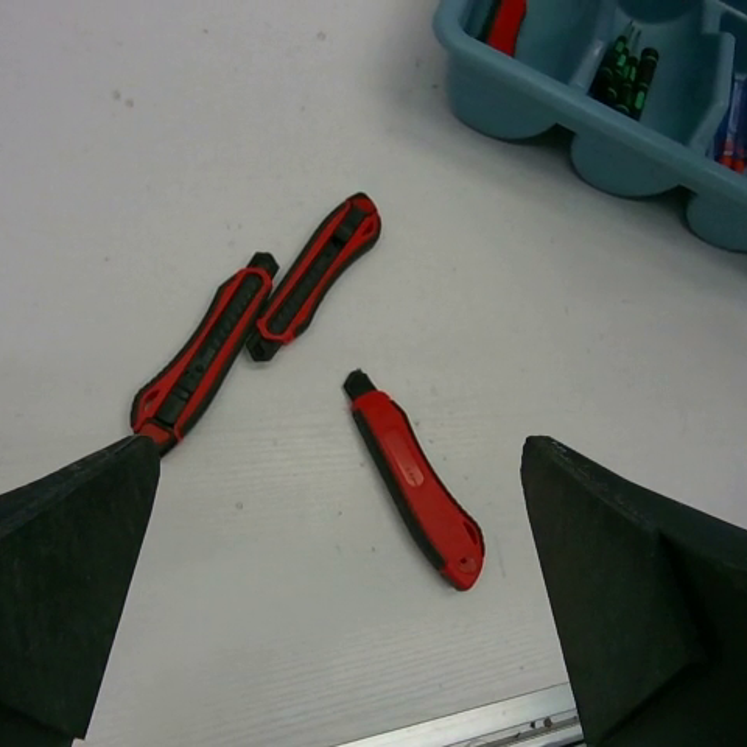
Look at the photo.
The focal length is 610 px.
[request] Do you know how wide the lone cutter is? (Unit: cm)
[reply] 3.2 cm
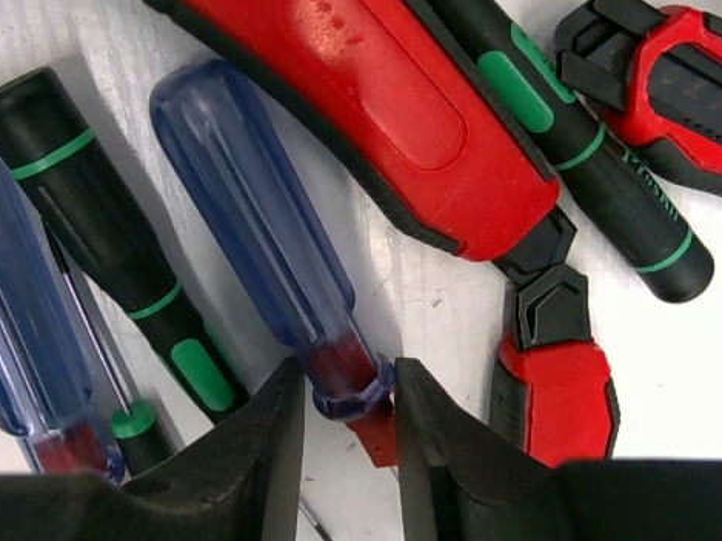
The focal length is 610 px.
[request] Do you know how wide the blue-and-red screwdriver at (x=257, y=225) is? (Unit: cm)
[reply] 2.0 cm
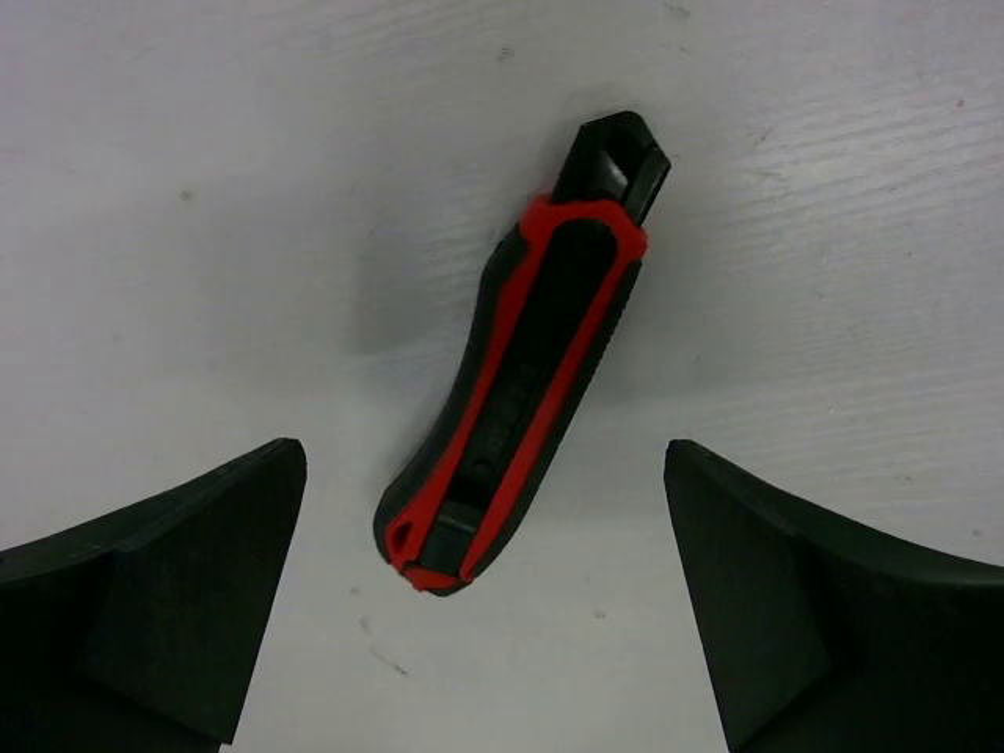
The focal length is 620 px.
[request] Do you know how wide the red-and-black-handled cutter is? (Unit: cm)
[reply] 3.3 cm
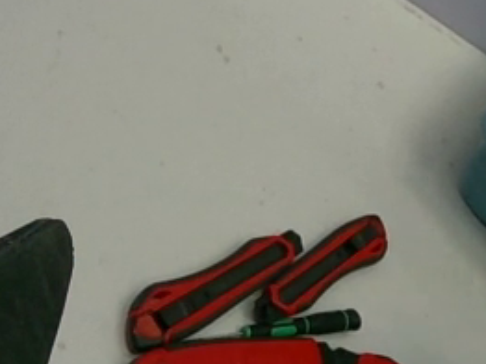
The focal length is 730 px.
[request] Do you know how wide the cutters is? (Unit: cm)
[reply] 3.2 cm
